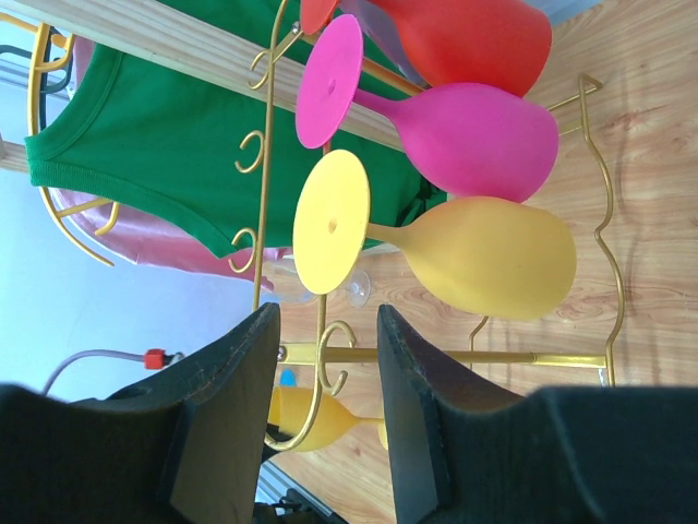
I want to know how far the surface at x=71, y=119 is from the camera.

I'd say 37.9 cm.

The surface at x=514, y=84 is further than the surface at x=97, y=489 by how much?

Around 26.3 cm, I think.

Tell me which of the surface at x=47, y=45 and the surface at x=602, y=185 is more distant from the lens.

The surface at x=602, y=185 is the more distant one.

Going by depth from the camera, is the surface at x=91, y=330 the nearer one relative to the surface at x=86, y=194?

No.

